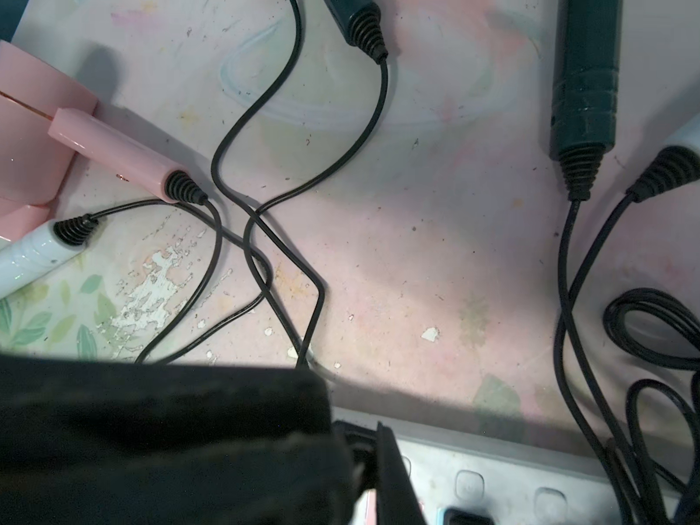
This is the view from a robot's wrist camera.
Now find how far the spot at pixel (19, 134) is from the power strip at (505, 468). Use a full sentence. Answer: The real-world distance between the power strip at (505, 468) and the spot at pixel (19, 134) is approximately 438 mm.
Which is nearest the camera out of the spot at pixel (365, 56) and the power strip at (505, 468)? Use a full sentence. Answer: Measured from the camera, the closer of the spot at pixel (365, 56) and the power strip at (505, 468) is the power strip at (505, 468).
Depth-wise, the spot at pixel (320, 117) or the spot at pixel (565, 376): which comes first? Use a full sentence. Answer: In the comparison between the spot at pixel (320, 117) and the spot at pixel (565, 376), the closer to the camera is the spot at pixel (565, 376).
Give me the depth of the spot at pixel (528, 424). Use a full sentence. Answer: The distance between the lens and the spot at pixel (528, 424) is 190 mm.
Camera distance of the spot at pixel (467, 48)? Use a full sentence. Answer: The depth of the spot at pixel (467, 48) is 233 mm.
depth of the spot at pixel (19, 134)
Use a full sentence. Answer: From the viewpoint of this photo, the spot at pixel (19, 134) is 257 mm away.
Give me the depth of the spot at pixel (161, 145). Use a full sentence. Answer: The z-distance from the camera to the spot at pixel (161, 145) is 289 mm.
